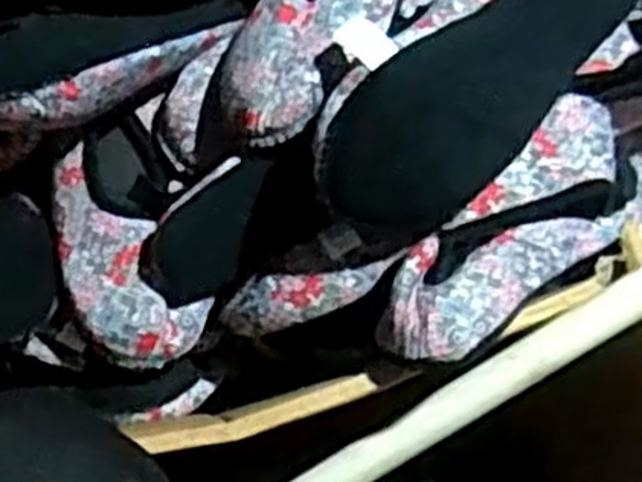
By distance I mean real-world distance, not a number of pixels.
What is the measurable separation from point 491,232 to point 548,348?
2.85 inches

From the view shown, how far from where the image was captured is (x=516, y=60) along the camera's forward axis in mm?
627

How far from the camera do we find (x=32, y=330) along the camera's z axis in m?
0.664

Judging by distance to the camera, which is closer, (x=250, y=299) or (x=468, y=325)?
(x=468, y=325)

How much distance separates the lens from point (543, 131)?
2.124 ft

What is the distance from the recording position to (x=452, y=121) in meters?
0.615

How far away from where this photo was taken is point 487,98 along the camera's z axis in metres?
0.622

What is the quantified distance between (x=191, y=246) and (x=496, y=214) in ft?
0.590

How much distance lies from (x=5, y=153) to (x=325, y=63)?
0.210m

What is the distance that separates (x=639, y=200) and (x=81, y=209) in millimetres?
345

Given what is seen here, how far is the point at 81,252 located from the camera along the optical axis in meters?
0.647

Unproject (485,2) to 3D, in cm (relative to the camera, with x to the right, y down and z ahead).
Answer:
(9.6, -13.9, 62.6)

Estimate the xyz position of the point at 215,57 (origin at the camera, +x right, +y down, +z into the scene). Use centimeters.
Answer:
(-6.7, -11.8, 68.3)

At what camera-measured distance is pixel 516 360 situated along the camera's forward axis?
62.5 cm

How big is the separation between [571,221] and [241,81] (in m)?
0.211

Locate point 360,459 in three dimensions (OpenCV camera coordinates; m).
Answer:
(0.023, 0.127, 0.635)

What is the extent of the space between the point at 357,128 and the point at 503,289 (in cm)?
11.9

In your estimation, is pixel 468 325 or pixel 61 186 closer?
pixel 468 325

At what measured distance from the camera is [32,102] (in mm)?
598

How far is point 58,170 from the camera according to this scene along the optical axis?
0.674m
